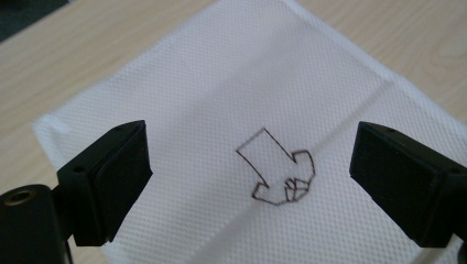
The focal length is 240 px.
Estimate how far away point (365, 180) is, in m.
0.09
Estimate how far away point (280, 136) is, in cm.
22.1
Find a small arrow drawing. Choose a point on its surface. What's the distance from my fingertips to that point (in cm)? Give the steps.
Where the fingertips would meet: pixel (254, 136), depth ≈ 11.2 cm
Small arrow drawing: pixel (278, 167), depth ≈ 21.1 cm
Forward = object depth - fingertip depth = 21.1 - 11.2 = 9.9 cm
Right of the fingertips ≈ 2.9 cm
Down from the fingertips ≈ 2.9 cm
Distance = √(forward² + right² + down²) = √(9.9² + 2.9² + 2.9²) = 10.7 cm
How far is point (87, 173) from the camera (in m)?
0.06
